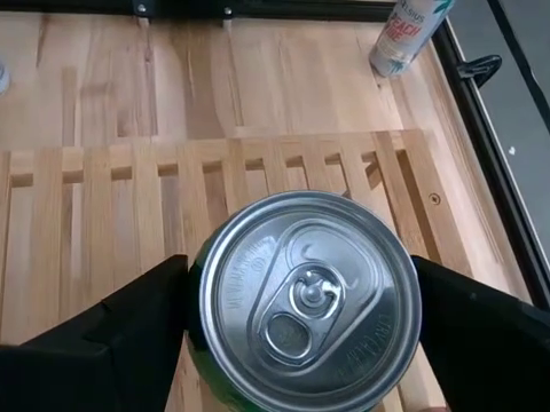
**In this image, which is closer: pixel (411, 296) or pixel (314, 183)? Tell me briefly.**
Pixel (411, 296) is closest.

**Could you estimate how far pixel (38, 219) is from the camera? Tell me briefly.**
Close to 20 cm.

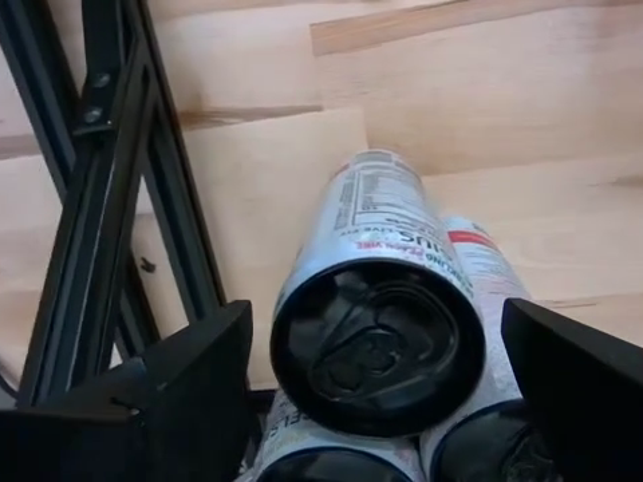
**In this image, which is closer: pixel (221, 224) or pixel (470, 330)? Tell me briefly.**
Pixel (470, 330) is closest.

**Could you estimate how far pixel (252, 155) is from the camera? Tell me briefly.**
Close to 26 cm.

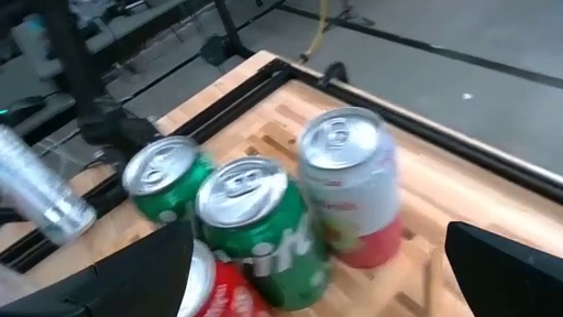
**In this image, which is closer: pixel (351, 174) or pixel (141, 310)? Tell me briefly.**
Pixel (141, 310) is closest.

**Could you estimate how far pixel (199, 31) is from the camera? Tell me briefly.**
Close to 333 cm.

